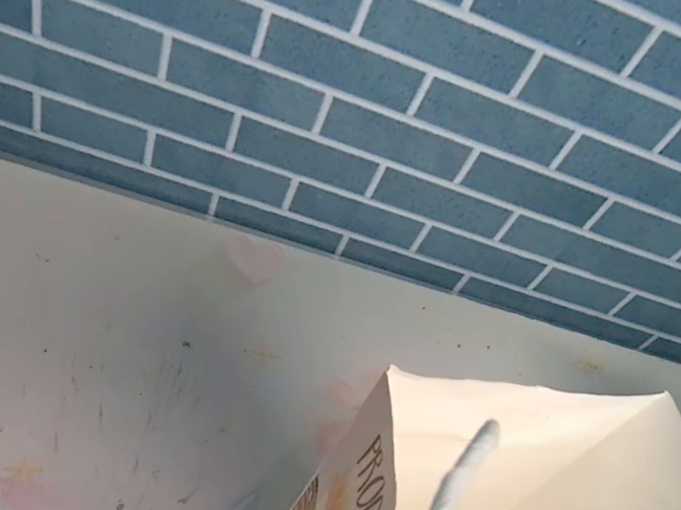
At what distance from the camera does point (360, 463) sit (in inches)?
8.83

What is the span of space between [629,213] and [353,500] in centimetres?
47.2

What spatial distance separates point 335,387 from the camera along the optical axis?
0.552 metres

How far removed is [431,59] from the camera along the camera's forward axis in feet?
1.720

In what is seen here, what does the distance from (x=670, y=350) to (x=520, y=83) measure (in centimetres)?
36.2

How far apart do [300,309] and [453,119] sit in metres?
0.186

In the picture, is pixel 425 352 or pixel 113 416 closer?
pixel 113 416

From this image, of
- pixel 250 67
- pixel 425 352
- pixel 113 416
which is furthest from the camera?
pixel 425 352

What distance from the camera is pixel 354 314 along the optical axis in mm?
611

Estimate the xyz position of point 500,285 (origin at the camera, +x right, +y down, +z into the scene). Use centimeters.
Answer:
(15.2, 3.5, 67.8)

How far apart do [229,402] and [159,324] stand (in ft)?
0.267

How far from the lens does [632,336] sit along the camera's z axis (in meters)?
0.723

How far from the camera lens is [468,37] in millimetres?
511

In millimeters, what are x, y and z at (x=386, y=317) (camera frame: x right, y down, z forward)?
(39, 59, 624)

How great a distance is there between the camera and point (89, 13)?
0.508 meters

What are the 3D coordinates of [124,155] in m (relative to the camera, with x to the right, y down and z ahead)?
(-0.185, -0.072, 0.589)

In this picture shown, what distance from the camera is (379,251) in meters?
0.650

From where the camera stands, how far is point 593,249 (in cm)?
64.3

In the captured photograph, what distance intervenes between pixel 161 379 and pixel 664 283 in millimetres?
473

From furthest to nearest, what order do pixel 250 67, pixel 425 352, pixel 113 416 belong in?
pixel 425 352 > pixel 250 67 > pixel 113 416

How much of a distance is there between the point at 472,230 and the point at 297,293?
6.47 inches
